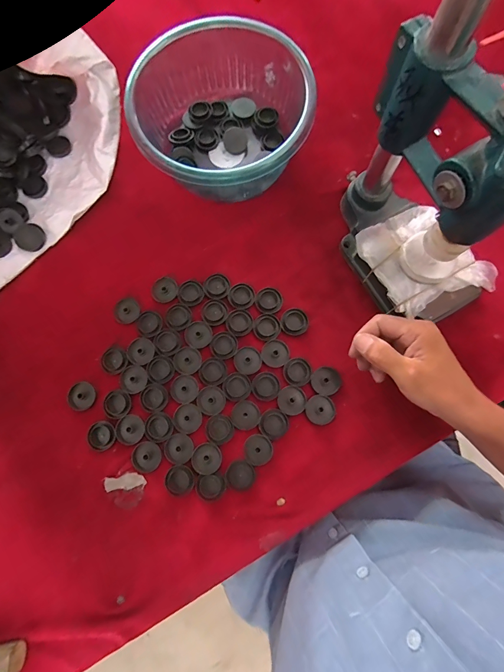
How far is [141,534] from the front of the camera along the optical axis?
366 millimetres

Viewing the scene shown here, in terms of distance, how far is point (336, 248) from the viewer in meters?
0.423

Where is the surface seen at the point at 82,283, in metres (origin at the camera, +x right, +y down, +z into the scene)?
(-0.222, -0.069, 0.433)

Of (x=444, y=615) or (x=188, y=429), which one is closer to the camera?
(x=444, y=615)

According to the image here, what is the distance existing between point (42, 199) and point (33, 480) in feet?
1.199

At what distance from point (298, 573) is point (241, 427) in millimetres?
162

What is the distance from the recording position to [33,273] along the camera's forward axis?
0.432 m

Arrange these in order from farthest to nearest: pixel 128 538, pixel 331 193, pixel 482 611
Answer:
pixel 331 193 → pixel 128 538 → pixel 482 611

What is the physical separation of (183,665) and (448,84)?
1394 mm

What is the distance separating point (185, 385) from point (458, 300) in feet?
1.078

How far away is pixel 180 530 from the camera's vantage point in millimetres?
365

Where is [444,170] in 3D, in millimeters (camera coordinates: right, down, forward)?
(147, -126, 253)

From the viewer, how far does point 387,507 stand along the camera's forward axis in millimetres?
393

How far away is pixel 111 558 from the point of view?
368mm

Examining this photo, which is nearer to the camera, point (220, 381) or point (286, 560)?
point (220, 381)

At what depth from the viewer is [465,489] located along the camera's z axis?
44.3cm

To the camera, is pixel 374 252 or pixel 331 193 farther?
pixel 331 193

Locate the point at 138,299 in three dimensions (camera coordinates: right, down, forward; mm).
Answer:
(-146, -47, 424)

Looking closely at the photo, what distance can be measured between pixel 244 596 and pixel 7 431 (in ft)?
1.284

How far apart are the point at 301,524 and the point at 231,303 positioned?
0.264 m

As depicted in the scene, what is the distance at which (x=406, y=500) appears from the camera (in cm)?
39.6

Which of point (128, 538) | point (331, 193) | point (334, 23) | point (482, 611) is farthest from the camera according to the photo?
point (334, 23)

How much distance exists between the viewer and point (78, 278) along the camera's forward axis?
435 mm
